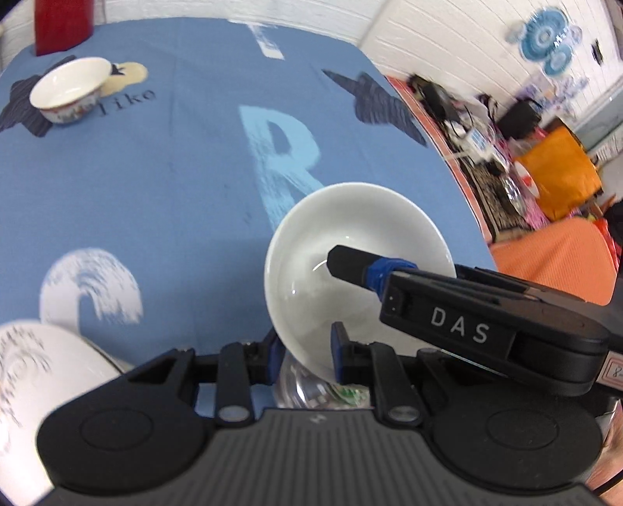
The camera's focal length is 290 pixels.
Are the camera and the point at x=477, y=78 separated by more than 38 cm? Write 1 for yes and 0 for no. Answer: 1
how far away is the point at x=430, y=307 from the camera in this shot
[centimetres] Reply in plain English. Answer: 9.3 cm or so.
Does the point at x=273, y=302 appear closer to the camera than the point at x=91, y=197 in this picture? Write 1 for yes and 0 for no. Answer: 1
